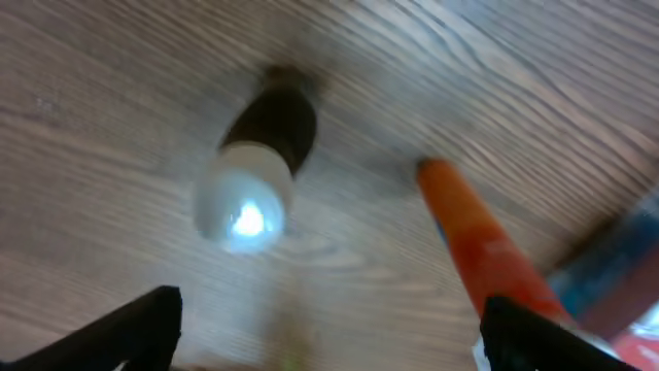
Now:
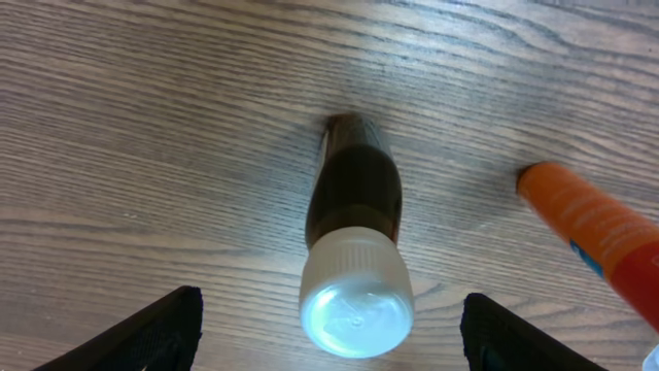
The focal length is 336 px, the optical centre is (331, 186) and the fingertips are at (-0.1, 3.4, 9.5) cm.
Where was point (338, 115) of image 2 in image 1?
[279, 67]
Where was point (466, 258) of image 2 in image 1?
[361, 227]
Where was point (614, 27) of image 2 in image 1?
[517, 62]
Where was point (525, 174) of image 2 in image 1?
[424, 166]
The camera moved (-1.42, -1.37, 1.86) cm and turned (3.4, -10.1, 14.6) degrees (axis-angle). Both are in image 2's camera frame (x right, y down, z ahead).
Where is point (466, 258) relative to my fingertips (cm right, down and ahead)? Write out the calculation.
Match in image 1: (361, 227)
Lens distortion: small
Corrected for the turn = (361, 227) rotated by (-3.4, 10.1, -14.6) degrees = (435, 232)
Parallax in x = 435 - 466 = -31 px
Pixels from centre = 435 - 331 = 104 px
Depth = (focal length * move right - pixels from centre * move ahead) / parallax = (336 * (-1.42) - 104 * 1.86) / (-31) = (-477.12 - 193.44) / (-31) = -670.56 / (-31) = 21.6 cm
Right of the camera = (x - centre x) * depth / focal length = (466 - 331) * 21.6 / 336 = 8.7 cm
Down from the camera = (y - centre y) * depth / focal length = (258 - 186) * 21.6 / 336 = 4.6 cm
From the fingertips = (right, down, depth) - fingertips = (8.7, 4.6, 21.6) - (-0.1, 3.4, 9.5) = (8.8, 1.2, 12.1) cm
Would closing now pinch that exact spot? no
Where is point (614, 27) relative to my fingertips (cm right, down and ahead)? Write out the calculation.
Match in image 1: (517, 62)
Lens distortion: small
Corrected for the turn = (517, 62) rotated by (-3.4, 10.1, -14.6) degrees = (556, 17)
Parallax in x = 556 - 614 = -58 px
Pixels from centre = 556 - 331 = 225 px
Depth = (focal length * move right - pixels from centre * move ahead) / parallax = (336 * (-1.42) - 225 * 1.86) / (-58) = (-477.12 - 418.5) / (-58) = -895.62 / (-58) = 15.4 cm
Right of the camera ~ 13.2 cm
Down from the camera ~ -7.4 cm
From the fingertips = (right, down, depth) - fingertips = (13.2, -7.4, 15.4) - (-0.1, 3.4, 9.5) = (13.3, -10.8, 5.9) cm
Would closing now pinch that exact spot? no
